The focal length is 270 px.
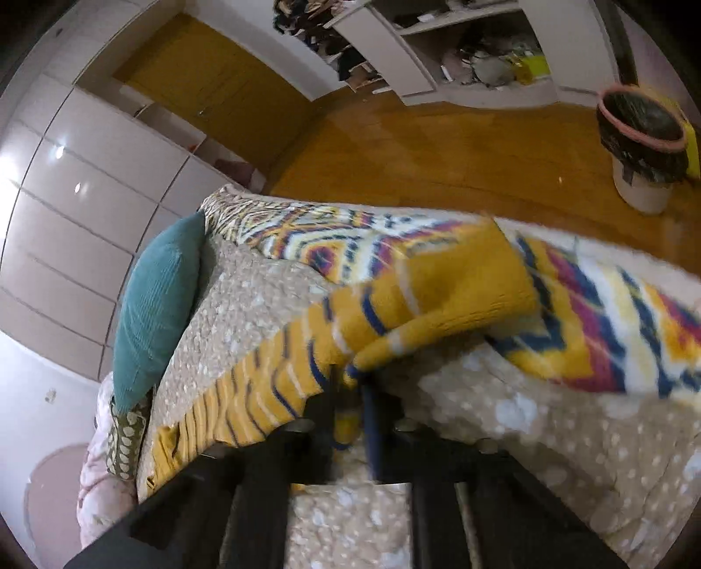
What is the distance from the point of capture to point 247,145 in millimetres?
2220

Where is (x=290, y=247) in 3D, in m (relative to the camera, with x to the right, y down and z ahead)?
(-0.060, -0.058, 0.284)

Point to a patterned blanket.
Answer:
(613, 319)

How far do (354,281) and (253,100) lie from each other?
288.5 cm

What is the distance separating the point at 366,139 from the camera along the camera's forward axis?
1.376m

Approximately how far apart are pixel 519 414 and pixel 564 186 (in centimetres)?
86.1

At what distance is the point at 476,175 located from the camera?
80.2 centimetres

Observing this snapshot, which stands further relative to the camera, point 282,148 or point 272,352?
point 282,148

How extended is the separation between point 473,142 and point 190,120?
7.932 ft

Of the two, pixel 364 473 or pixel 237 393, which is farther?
pixel 237 393

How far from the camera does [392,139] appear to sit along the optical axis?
120.3 centimetres

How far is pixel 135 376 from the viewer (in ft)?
1.320

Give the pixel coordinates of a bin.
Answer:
[644, 144]

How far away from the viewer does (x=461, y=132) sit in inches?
35.87

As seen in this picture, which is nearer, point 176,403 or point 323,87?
point 176,403

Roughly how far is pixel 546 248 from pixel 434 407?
10.8 centimetres

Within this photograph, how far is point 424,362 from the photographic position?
0.430ft

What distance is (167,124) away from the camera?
5.424 feet

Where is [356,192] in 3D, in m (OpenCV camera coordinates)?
(0.050, -0.526, 1.222)
